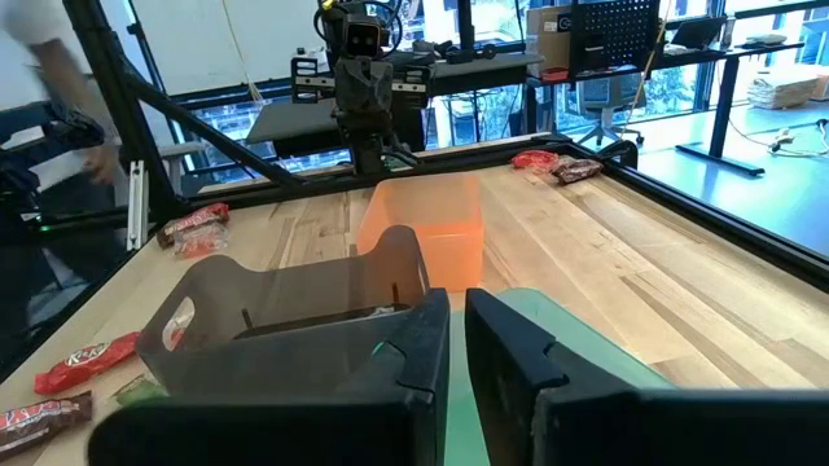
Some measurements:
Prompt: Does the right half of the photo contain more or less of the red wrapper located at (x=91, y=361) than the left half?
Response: less

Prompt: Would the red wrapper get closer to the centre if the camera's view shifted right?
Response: no

